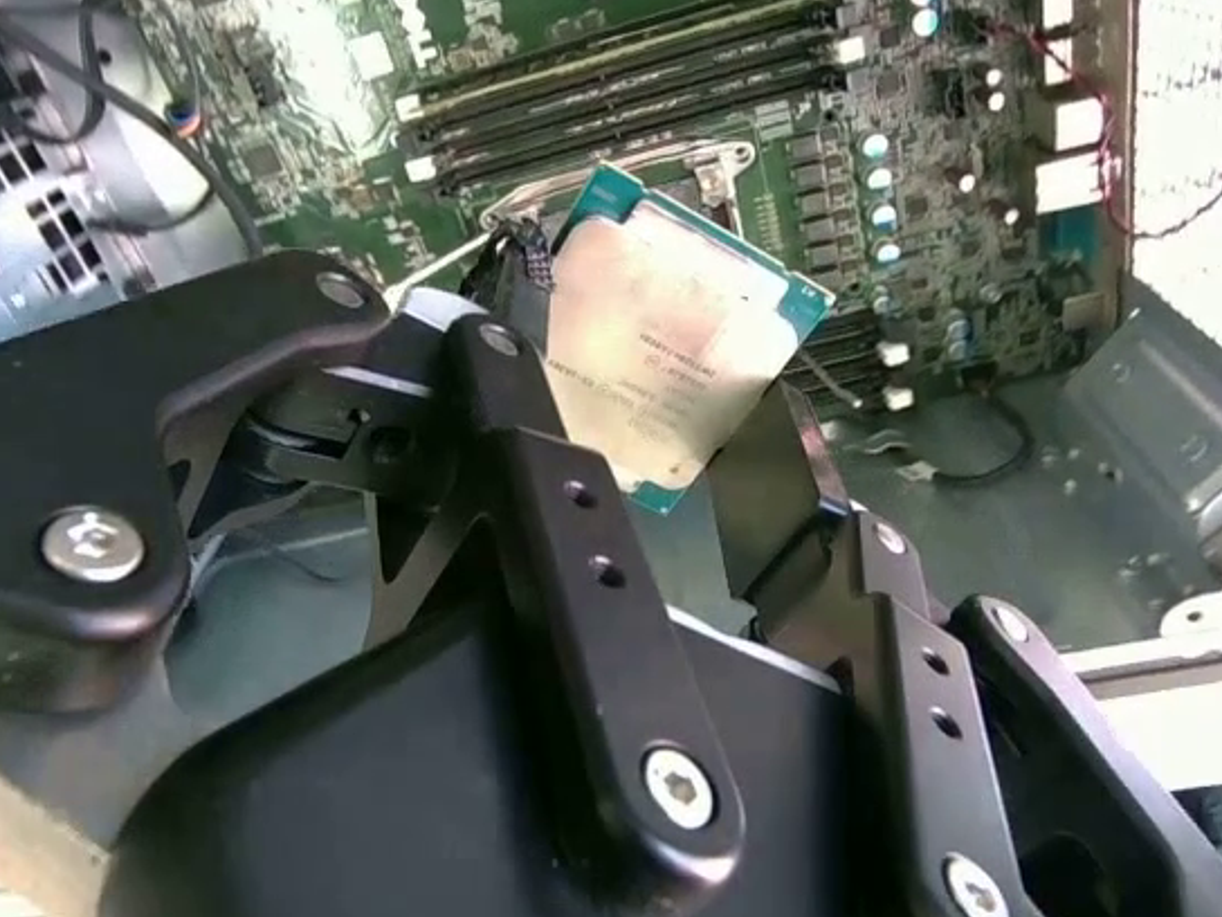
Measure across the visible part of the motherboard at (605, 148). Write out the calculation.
Actual size ≈ 29.6 cm
Endpoints: (212, 148), (1063, 148)
Size in the image = 1063 - 212 = 851 px
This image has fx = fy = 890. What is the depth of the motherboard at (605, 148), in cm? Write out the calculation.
Distance from the camera = focal length × actual size / size in the image = 890 × 29.6 / 851 = 31.0 cm
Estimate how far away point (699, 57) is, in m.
0.301
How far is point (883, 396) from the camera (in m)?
0.354
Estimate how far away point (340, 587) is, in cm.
37.7
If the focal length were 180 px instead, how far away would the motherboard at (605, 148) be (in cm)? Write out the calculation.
Distance from the camera = focal length × actual size / size in the image = 180 × 29.6 / 851 = 6.3 cm
